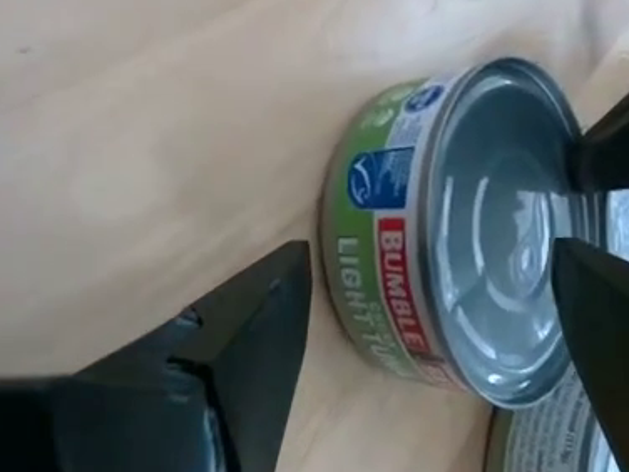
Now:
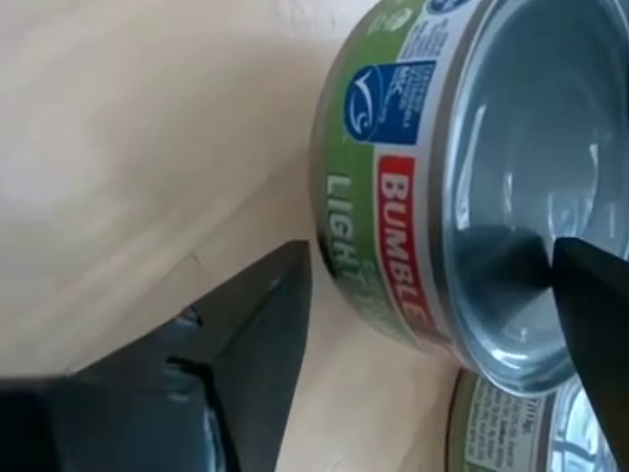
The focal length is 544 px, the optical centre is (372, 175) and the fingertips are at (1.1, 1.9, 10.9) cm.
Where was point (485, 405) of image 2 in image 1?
[522, 437]
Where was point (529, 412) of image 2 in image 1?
[567, 442]
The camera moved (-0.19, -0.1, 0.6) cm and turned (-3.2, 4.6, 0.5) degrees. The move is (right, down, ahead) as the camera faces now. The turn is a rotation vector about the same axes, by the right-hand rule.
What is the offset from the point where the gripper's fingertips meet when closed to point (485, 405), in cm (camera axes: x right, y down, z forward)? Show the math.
Match in image 1: (522, 437)
Lens distortion: small, but the parallax is too slight for a reliable depth
Depth by eye ~ 16.9 cm
Right of the camera = (x - centre x) * depth / focal length = (485 - 372) * 16.9 / 544 = 3.5 cm
Down from the camera = (y - centre y) * depth / focal length = (405 - 175) * 16.9 / 544 = 7.1 cm
Offset = (right, down, depth) - fingertips = (3.5, 7.1, 16.9) - (1.1, 1.9, 10.9) = (2.4, 5.2, 6.0) cm
Between the fingers? no
